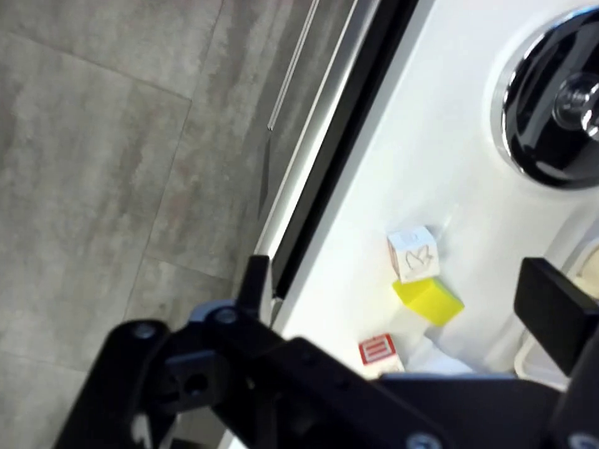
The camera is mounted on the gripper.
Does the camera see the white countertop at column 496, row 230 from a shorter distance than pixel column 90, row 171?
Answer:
Yes.
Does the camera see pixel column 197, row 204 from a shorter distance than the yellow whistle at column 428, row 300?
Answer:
No.
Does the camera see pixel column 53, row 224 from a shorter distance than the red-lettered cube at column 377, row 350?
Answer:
No.
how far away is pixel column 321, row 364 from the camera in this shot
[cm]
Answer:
9.0 centimeters.
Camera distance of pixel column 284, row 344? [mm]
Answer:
97 millimeters.
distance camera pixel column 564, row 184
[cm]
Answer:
33.4 centimeters.
